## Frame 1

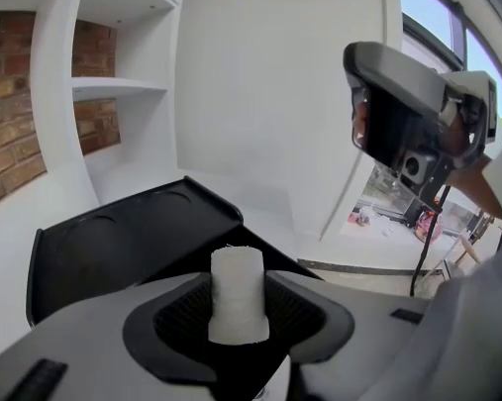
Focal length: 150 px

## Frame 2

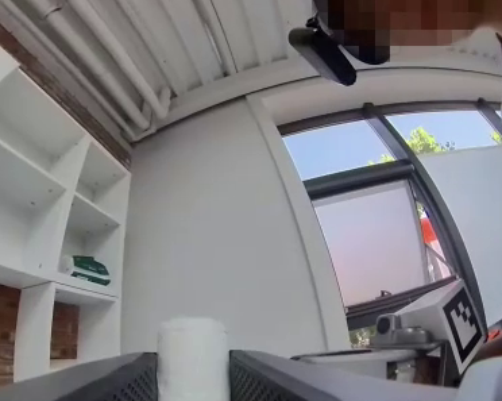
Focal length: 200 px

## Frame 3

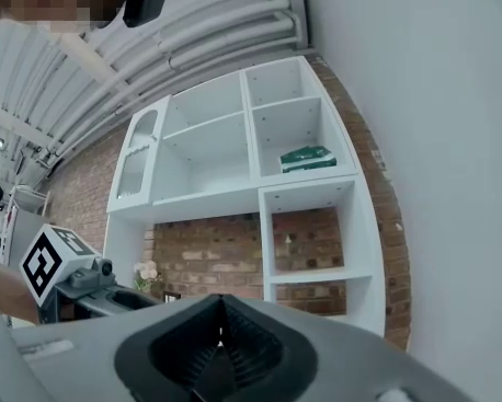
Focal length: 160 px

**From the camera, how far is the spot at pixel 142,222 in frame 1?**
0.161 m

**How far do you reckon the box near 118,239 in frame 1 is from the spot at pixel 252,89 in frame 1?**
0.687 m

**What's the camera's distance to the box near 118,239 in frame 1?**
0.129 m

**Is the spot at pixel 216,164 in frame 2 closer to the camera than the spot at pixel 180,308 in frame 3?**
No

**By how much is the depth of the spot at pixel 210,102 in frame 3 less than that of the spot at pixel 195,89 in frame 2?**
0.935 m

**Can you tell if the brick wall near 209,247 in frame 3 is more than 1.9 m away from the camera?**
No

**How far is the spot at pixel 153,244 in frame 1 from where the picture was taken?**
0.139 m

